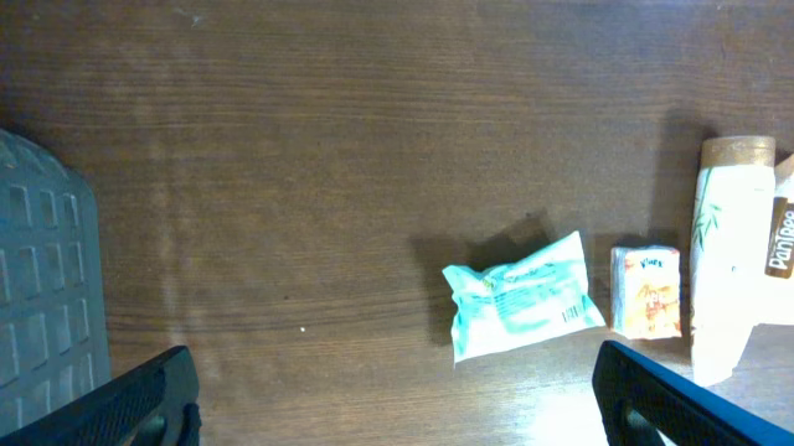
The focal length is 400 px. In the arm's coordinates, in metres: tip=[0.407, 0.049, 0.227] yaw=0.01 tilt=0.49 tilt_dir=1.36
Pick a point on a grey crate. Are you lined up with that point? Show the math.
Grey crate: at (53, 335)
Where the gripper would land: (363, 270)
Gap right in the image ≈ -0.181 m
Gap up in the image ≈ -0.029 m
Image right, in the arm's axes = (cos(yaw), sin(yaw)) = (cos(0.01), sin(0.01)) = (1.000, 0.010)
Image up, in the arm's axes = (-sin(yaw), cos(yaw)) = (-0.010, 1.000)
Move = gap right × image right + gap up × image up = -0.181 × (1.000, 0.010) + (-0.029) × (-0.010, 1.000) = (-0.181, -0.031) m
New position = tip + move = (0.407, 0.049) + (-0.181, -0.031) = (0.226, 0.018) m
Distance to move = √((-0.181)² + (-0.031)²) = 0.184 m
Lined up (within 0.02 m)? 0.184 ≥ 0.02, so no
